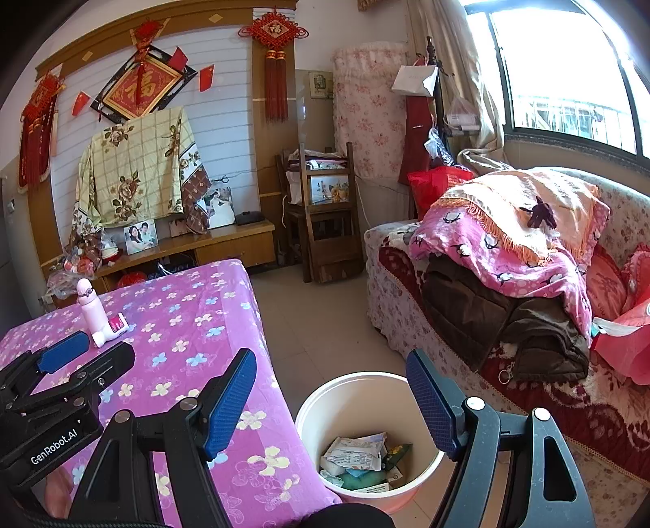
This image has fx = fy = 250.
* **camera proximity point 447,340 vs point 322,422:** point 322,422
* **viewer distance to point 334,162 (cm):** 147.1
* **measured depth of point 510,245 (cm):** 54.3
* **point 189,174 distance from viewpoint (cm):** 130.7
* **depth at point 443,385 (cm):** 8.8
